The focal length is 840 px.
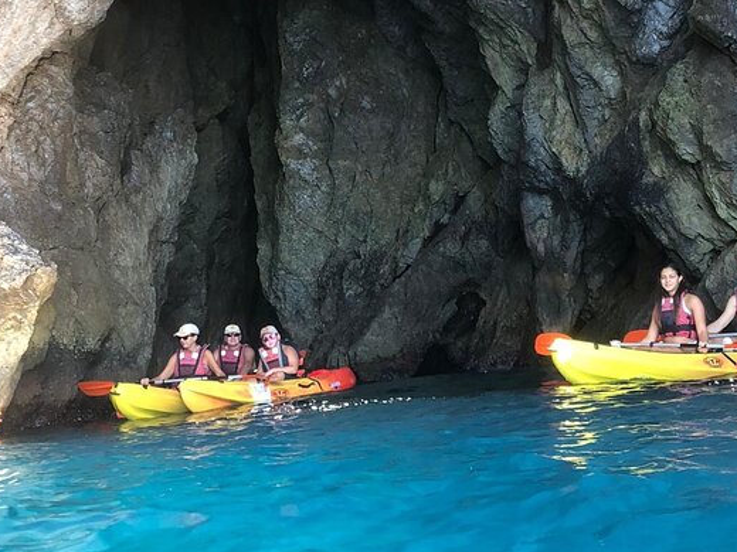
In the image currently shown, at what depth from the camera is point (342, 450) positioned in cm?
651

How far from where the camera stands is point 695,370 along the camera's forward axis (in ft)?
30.9

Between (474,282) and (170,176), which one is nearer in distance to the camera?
(170,176)

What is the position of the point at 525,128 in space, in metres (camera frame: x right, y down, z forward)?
(2.48, -2.34, 13.25)

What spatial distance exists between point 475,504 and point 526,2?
10.1m

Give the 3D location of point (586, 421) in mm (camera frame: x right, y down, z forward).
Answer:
(1798, 1201, 6902)

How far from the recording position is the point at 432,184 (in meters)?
16.9

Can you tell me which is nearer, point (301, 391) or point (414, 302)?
point (301, 391)

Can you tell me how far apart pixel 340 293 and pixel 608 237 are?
560 cm

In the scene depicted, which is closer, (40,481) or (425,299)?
(40,481)

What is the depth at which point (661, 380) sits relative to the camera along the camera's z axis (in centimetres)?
950

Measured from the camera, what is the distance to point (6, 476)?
6.52m

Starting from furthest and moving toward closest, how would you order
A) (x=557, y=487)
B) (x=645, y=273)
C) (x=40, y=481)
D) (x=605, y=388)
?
(x=645, y=273)
(x=605, y=388)
(x=40, y=481)
(x=557, y=487)

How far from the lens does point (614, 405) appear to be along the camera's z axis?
7.72m

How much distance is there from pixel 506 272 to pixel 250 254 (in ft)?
19.3

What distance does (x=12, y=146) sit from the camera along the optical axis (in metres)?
10.5

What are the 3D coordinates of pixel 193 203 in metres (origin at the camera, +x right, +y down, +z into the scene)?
(-3.41, -1.42, 16.47)

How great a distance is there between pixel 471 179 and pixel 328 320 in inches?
160

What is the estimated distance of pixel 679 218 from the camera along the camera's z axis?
11.8m

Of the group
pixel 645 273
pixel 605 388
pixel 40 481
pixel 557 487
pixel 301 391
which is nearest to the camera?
pixel 557 487

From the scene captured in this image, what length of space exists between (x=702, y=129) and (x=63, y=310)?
877 centimetres

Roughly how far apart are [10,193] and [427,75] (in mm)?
9315

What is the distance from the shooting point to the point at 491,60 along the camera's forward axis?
13.8 meters
